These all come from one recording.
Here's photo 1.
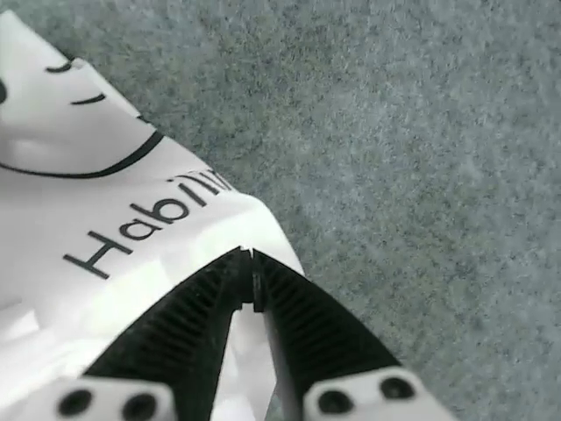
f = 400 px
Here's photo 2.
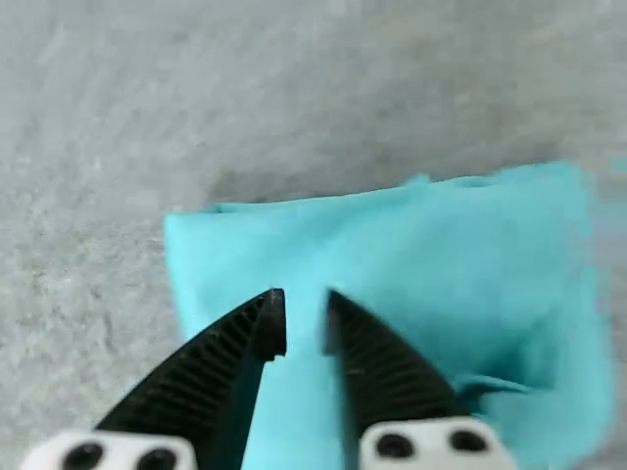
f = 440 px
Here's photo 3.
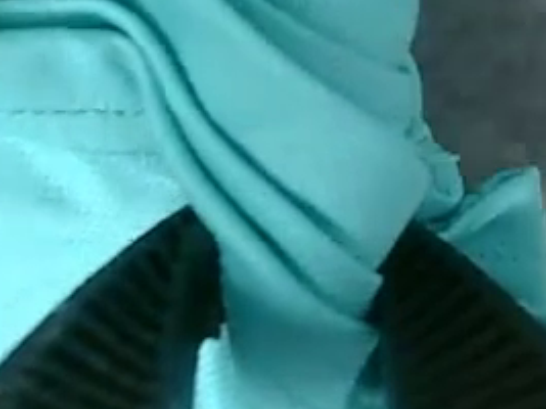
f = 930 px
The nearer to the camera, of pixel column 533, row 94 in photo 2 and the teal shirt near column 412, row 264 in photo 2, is the teal shirt near column 412, row 264 in photo 2.
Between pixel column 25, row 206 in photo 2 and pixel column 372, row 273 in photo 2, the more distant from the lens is pixel column 25, row 206 in photo 2.
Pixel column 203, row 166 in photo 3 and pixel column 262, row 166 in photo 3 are 8 millimeters apart.
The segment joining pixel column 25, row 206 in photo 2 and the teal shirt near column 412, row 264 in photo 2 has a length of 158 millimeters.
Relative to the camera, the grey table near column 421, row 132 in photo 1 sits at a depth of 206 millimeters.
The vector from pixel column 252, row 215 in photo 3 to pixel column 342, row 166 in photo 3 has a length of 13 millimeters.
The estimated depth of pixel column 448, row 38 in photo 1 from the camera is 208 millimeters.
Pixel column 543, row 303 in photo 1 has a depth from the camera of 229 millimeters.
